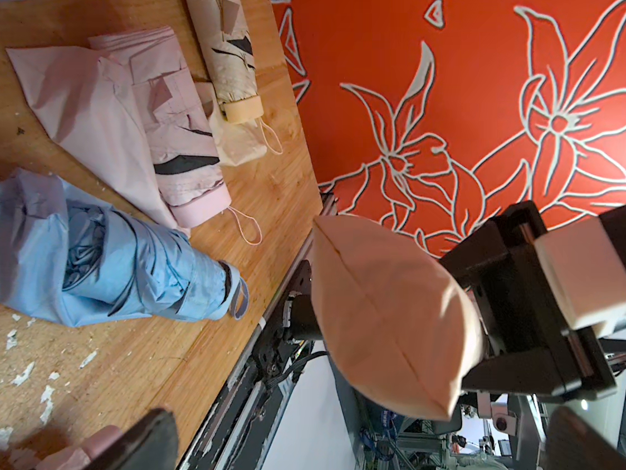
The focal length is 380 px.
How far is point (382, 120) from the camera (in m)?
0.735
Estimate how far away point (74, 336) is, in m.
0.258
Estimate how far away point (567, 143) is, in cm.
68.8
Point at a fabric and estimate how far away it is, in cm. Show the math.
Pixel: (430, 345)
Endpoints: (313, 280), (477, 362)
Size in pixels = √((477 − 313)² + (362 − 280)²) = 183 px
True size ≈ 6.1 cm
Depth = focal length × true size / size in pixels = 380 × 6.1 / 183 = 12.7 cm
